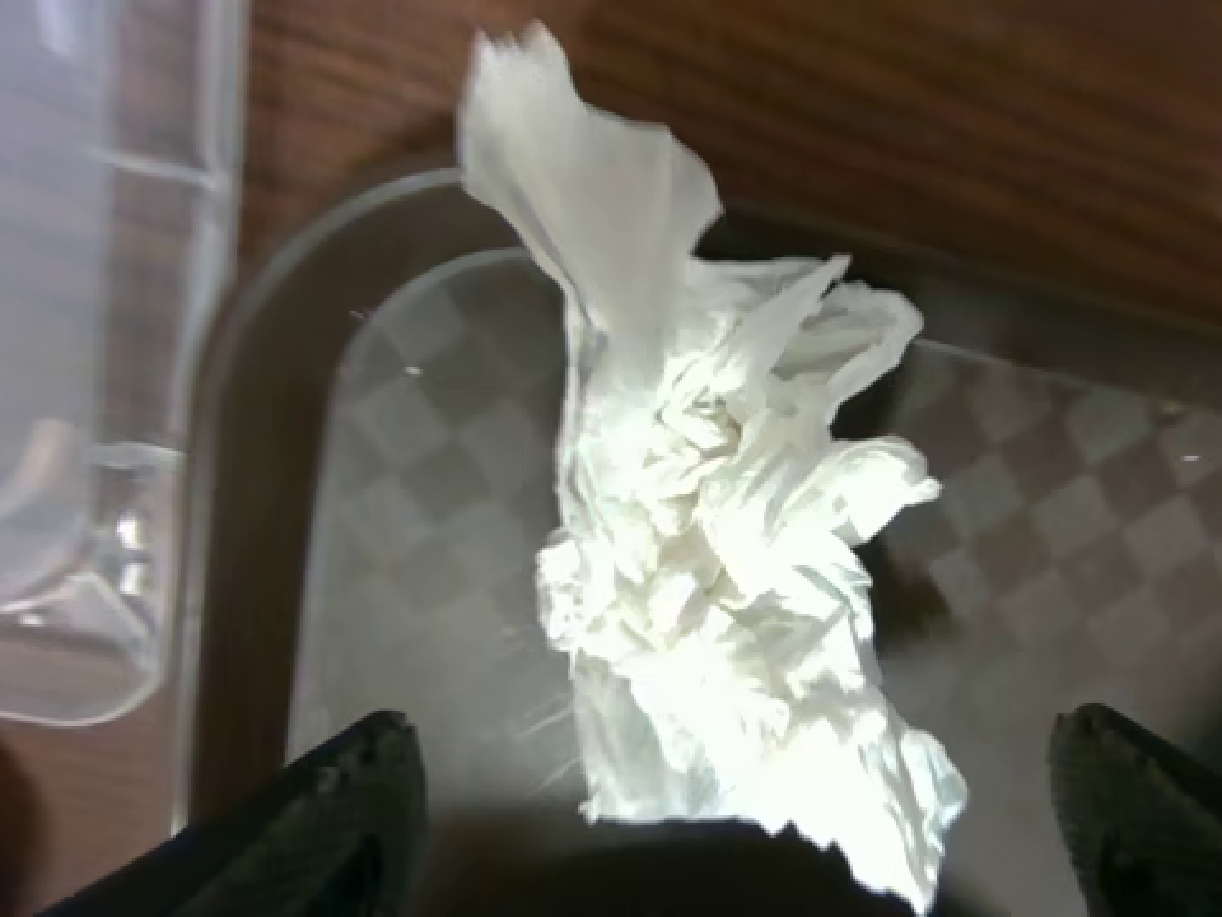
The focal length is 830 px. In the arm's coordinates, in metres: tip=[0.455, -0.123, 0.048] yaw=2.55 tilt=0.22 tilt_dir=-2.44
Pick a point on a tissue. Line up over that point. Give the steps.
Tissue: pixel (706, 612)
Where the gripper would land: (712, 636)
Error right in the picture ~ -0.001 m
Error up in the picture ~ 0.004 m
Picture right, in the arm's axes = (cos(yaw), sin(yaw)) = (cos(2.55), sin(2.55)) = (-0.830, 0.558)
Picture up, in the arm's axes = (-sin(yaw), cos(yaw)) = (-0.558, -0.830)
Move = error right * picture right + error up * picture up = -0.001 * (-0.830, 0.558) + 0.004 * (-0.558, -0.830) = (-0.001, -0.004) m
Goal = tip + move = (0.455, -0.123) + (-0.001, -0.004) = (0.454, -0.127) m
Length of the move = sqrt((-0.001)**2 + (-0.004)**2) = 0.004 m
Already lined up (within 0.02 m)? 0.004 < 0.02, so yes
